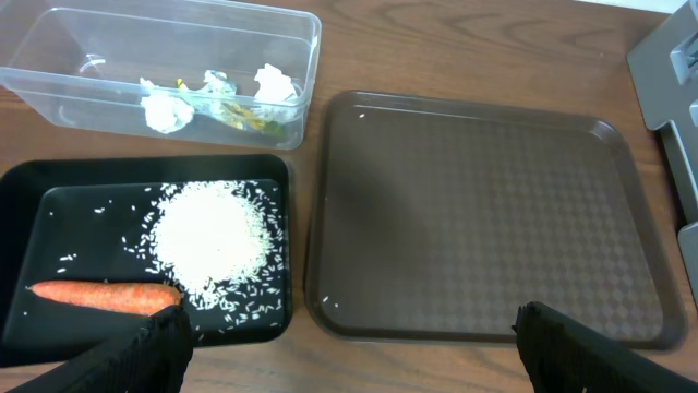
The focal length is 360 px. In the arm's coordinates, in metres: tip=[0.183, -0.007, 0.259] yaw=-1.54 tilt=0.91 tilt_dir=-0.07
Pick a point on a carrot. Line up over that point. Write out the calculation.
Carrot: pixel (142, 299)
Going straight down, the gripper lands at: (314, 353)
Error right in the picture ≈ -0.158 m
Error up in the picture ≈ 0.042 m
Picture right, in the arm's axes = (cos(yaw), sin(yaw)) = (cos(-1.54), sin(-1.54)) = (0.031, -1.000)
Picture up, in the arm's axes = (-sin(yaw), cos(yaw)) = (1.000, 0.031)
Move = error right × picture right + error up × picture up = -0.158 × (0.031, -1.000) + 0.042 × (1.000, 0.031) = (0.037, 0.159) m
New position = tip + move = (0.183, -0.007) + (0.037, 0.159) = (0.220, 0.152) m
Length of the move = √(0.037² + 0.159²) = 0.163 m
Lined up already (within 0.02 m)? 0.163 ≥ 0.02, so no
